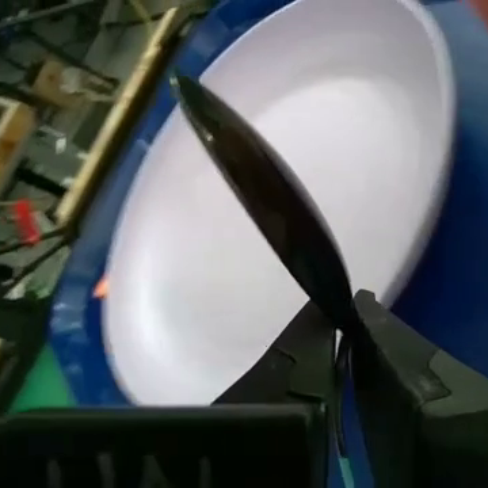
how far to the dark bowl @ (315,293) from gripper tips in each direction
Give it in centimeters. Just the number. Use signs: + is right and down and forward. (-0.9, -1.6, -1.9)
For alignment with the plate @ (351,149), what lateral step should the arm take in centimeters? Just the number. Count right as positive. +1.4
